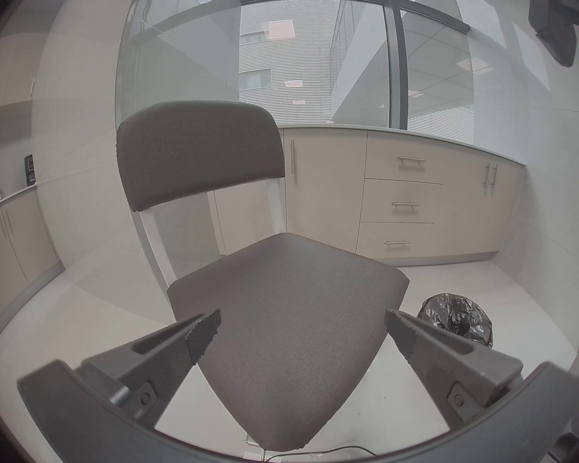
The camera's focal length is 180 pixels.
**How far away does the spot at pixel [344, 160] sit from the point where this was shot in centimetres? Return JSON.**
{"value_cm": 75.5}

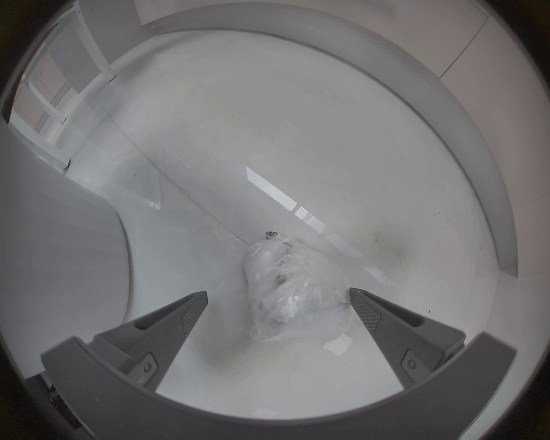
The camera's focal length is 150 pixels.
**How far away does the spot at pixel [190, 135] sit from the point where this was shot in centimetres? Return JSON.**
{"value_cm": 15.6}

